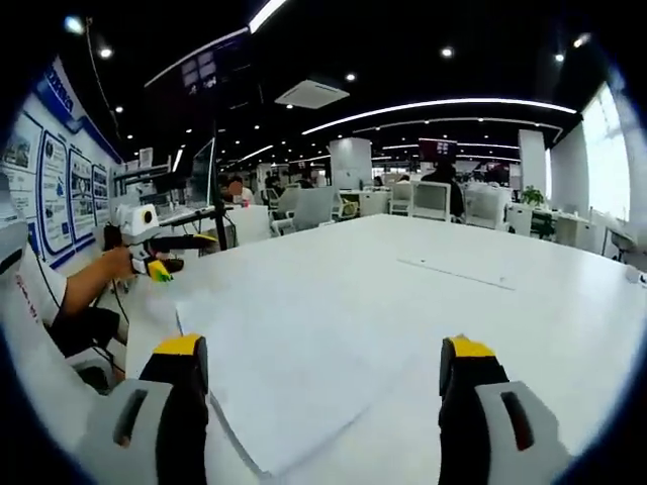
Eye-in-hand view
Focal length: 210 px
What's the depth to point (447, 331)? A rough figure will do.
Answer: About 229 millimeters.
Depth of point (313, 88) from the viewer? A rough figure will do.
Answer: About 2579 millimeters.
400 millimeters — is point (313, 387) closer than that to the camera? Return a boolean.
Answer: True
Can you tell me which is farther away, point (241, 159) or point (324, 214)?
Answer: Point (241, 159).
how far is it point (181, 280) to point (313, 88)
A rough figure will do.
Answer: About 3282 millimeters.
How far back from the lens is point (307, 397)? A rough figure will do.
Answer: About 162 millimeters.
